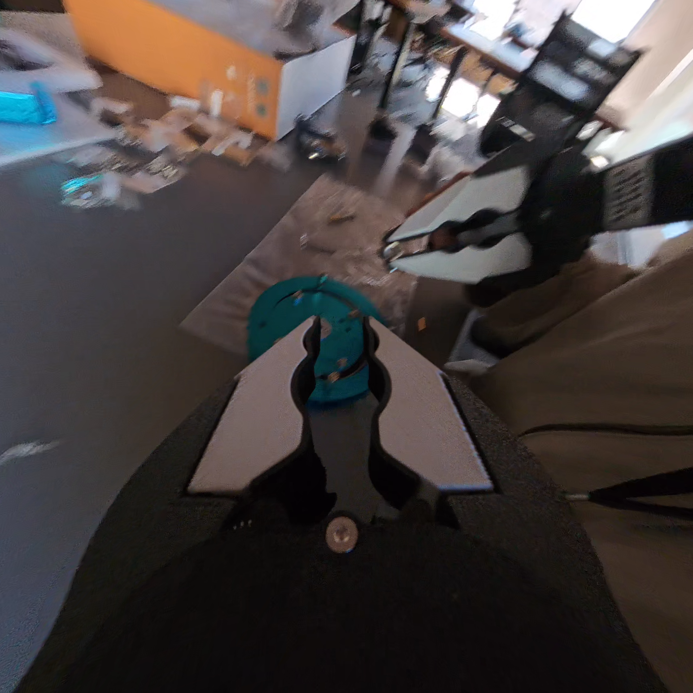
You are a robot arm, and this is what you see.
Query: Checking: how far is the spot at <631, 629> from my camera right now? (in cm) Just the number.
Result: 14.6
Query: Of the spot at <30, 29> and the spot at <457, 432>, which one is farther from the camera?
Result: spot at <30, 29>
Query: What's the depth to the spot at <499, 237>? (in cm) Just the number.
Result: 19.7
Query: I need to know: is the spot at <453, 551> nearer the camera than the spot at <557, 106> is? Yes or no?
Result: Yes
